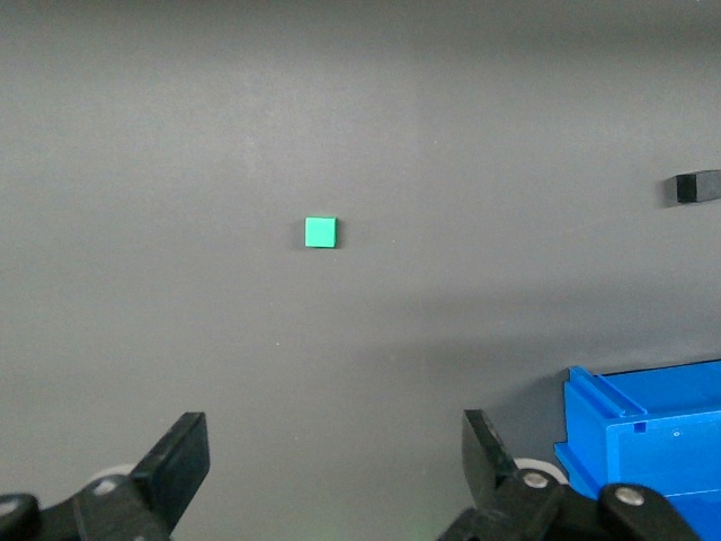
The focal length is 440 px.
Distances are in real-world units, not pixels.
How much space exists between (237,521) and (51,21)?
718 mm

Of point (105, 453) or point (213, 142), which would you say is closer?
point (213, 142)

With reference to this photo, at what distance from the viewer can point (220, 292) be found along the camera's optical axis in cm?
59.1

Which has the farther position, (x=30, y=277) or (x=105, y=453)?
(x=105, y=453)

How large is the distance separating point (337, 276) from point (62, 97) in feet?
1.35

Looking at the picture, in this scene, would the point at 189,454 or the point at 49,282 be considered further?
the point at 49,282

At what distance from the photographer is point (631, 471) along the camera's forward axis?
631mm

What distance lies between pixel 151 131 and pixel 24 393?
420 mm

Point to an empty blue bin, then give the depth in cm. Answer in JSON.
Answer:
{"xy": [652, 440], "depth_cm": 62.0}

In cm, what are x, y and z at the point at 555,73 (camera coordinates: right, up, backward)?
(23.7, 24.9, -53.5)

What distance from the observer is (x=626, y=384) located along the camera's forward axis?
1.862 feet

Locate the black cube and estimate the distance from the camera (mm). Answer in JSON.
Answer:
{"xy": [697, 186], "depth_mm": 531}

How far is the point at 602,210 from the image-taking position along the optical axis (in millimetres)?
566

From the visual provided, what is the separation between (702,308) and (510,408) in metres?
0.29

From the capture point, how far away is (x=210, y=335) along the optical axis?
602mm

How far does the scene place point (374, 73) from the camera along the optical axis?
536 mm

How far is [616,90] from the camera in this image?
1.766 feet

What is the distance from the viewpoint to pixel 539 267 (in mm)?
581

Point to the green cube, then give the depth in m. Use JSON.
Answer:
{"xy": [322, 232], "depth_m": 0.541}

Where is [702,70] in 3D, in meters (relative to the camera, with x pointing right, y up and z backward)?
(0.416, 0.252, -0.533)
